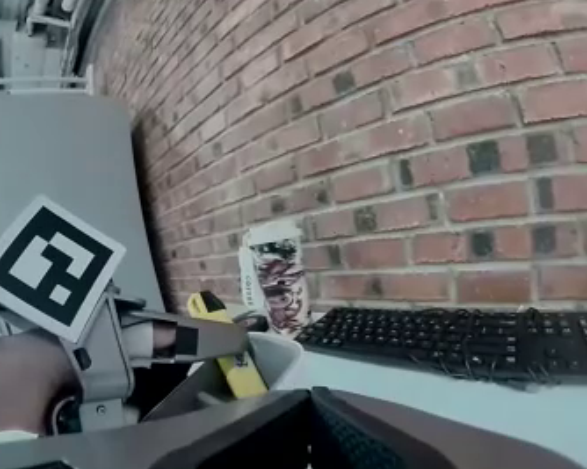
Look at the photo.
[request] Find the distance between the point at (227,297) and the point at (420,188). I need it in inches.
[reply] Approximately 22.2 inches
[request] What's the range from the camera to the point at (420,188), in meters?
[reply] Approximately 0.355 meters
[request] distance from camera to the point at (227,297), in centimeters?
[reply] Approximately 71.1 centimeters
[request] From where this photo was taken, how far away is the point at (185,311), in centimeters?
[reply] Approximately 91.1 centimeters
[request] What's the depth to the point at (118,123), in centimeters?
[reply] Approximately 80.2 centimeters
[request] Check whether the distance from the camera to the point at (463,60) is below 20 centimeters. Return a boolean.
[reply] False
